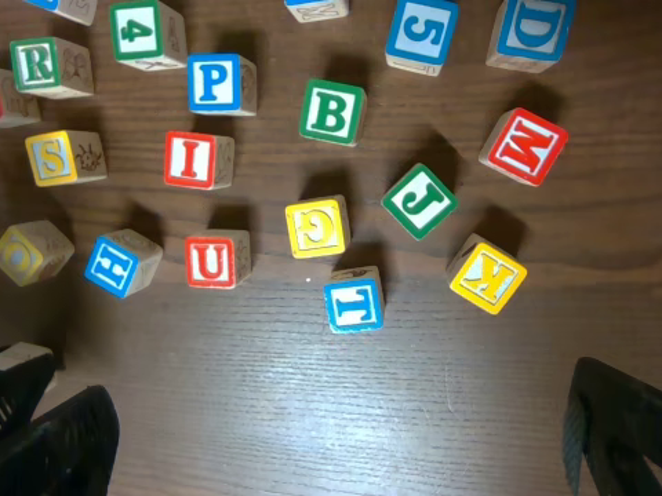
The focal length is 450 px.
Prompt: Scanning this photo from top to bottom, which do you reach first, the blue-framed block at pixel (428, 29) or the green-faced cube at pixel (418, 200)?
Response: the blue-framed block

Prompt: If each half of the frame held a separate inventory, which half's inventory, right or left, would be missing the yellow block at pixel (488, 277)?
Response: left

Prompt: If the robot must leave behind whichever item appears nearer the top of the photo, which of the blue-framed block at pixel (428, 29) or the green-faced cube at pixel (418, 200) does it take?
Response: the green-faced cube

